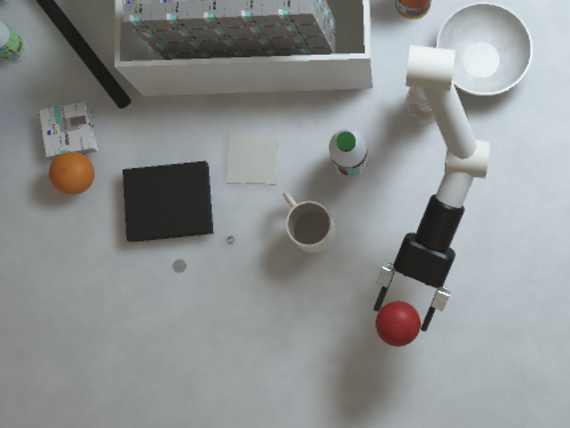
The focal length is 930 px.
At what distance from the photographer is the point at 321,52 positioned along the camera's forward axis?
151.2cm

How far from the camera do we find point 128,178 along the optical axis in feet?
5.27

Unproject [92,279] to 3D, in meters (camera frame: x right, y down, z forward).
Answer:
(-0.320, 0.109, 1.618)

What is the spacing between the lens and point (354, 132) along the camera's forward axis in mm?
1486

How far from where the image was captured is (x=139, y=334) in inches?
62.81

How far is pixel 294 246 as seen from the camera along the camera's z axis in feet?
5.20

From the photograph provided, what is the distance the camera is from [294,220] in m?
1.56

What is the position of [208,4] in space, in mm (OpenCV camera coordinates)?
(-111, -305, 1369)

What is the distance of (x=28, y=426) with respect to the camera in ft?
5.23

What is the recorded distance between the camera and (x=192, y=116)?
5.379 feet

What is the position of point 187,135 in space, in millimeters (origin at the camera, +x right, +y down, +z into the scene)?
(-167, -137, 1636)

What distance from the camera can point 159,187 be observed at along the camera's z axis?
1.60 meters
